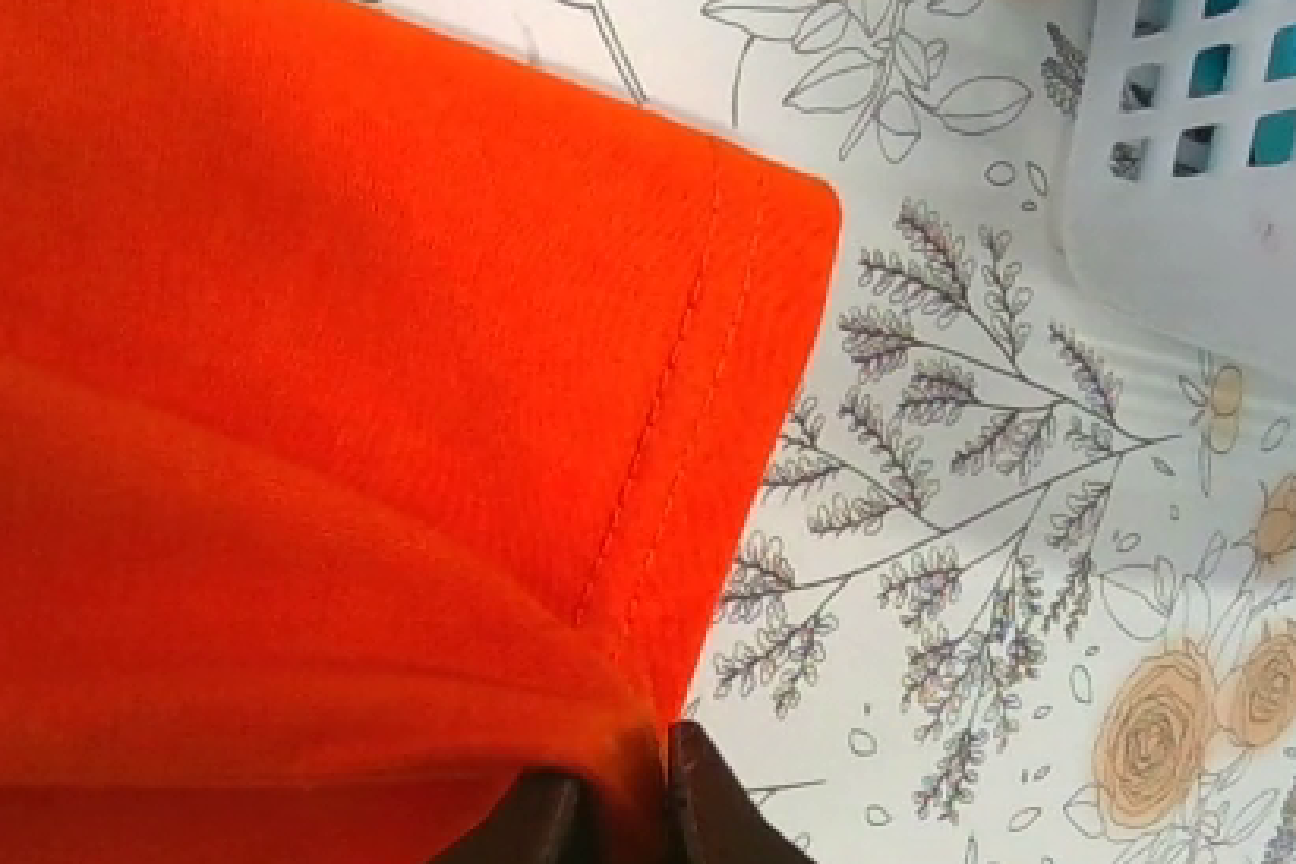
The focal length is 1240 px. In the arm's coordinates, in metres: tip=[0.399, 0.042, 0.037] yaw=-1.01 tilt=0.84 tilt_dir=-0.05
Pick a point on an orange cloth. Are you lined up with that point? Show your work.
Orange cloth: pixel (184, 379)
Where the gripper would land, going straight down: (626, 750)
Offset right in the picture ≈ -0.044 m
Offset up in the picture ≈ 0.044 m
Picture right, in the arm's axes = (cos(yaw), sin(yaw)) = (cos(-1.01), sin(-1.01)) = (0.532, -0.847)
Picture up, in the arm's axes = (-sin(yaw), cos(yaw)) = (0.847, 0.532)
Move = offset right · picture right + offset up · picture up = -0.044 · (0.532, -0.847) + 0.044 · (0.847, 0.532) = (0.014, 0.061) m
New position = tip + move = (0.399, 0.042) + (0.014, 0.061) = (0.413, 0.103) m
Length of the move = √(0.014² + 0.061²) = 0.063 m
Lined up (within 0.02 m)? 0.063 ≥ 0.02, so no
